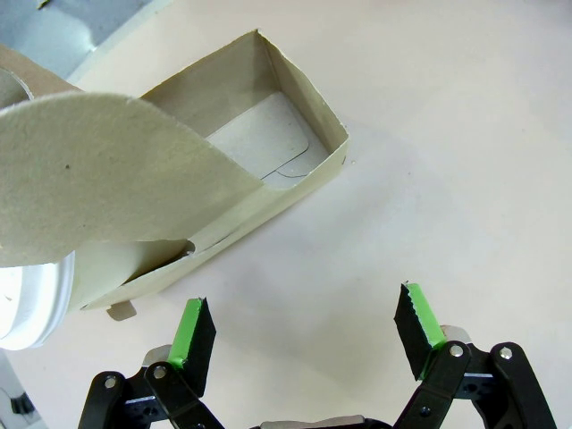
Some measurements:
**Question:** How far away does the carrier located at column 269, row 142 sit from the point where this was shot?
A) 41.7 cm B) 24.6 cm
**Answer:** B

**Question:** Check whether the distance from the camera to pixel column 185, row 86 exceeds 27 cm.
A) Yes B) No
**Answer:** B

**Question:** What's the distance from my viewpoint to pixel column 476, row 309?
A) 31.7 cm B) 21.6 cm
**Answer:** B

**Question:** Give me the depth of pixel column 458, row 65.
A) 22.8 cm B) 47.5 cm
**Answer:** A

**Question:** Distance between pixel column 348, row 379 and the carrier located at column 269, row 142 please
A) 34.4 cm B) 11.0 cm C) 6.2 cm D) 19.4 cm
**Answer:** D

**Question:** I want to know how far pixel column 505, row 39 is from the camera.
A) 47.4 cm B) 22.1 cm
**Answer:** B

